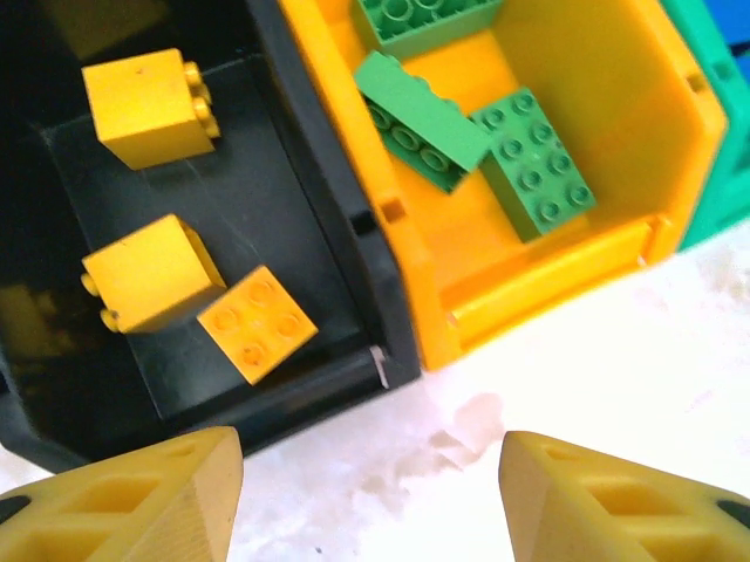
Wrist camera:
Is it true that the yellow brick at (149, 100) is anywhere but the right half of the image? Yes
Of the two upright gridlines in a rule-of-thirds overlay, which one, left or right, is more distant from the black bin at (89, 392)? Right
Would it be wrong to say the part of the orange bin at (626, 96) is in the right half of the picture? No
